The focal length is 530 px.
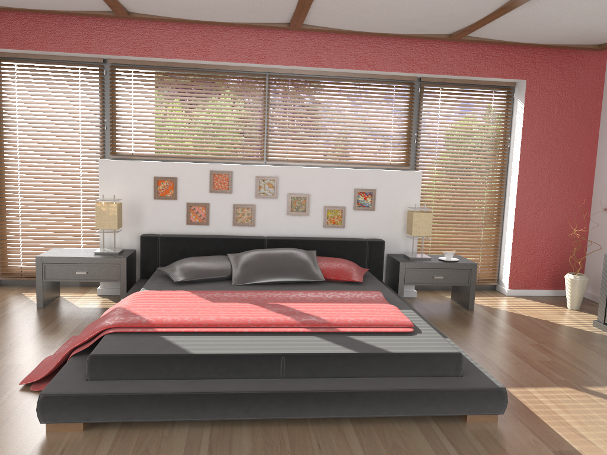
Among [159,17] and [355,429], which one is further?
[159,17]

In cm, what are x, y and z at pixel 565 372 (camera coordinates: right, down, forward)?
(163, 91, 328)

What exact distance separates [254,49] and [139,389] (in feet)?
10.7

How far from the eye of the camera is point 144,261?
178 inches

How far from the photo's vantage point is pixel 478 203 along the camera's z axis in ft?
17.3

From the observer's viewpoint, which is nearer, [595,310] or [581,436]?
[581,436]

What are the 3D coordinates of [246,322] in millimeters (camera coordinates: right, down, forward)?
(-316, 526, 2907)

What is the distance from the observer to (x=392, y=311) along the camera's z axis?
3.22 m

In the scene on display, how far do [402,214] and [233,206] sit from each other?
5.15 ft

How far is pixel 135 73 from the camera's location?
15.6ft

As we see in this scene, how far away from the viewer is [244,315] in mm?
3001

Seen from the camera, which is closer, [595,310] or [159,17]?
[159,17]

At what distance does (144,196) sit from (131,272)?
2.25 feet

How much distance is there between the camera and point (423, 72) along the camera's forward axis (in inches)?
192

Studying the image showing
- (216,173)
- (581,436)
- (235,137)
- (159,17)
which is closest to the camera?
(581,436)

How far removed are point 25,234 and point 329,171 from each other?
2848 mm

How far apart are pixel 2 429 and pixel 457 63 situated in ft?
14.7

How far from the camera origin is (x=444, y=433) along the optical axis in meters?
2.48

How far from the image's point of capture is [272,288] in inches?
153

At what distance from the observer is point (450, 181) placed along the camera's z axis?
205 inches

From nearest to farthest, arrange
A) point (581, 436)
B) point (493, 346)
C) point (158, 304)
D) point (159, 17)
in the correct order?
point (581, 436) < point (158, 304) < point (493, 346) < point (159, 17)

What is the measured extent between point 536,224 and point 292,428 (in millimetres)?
3728

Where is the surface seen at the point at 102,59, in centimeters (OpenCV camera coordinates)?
(-180, -150, 469)
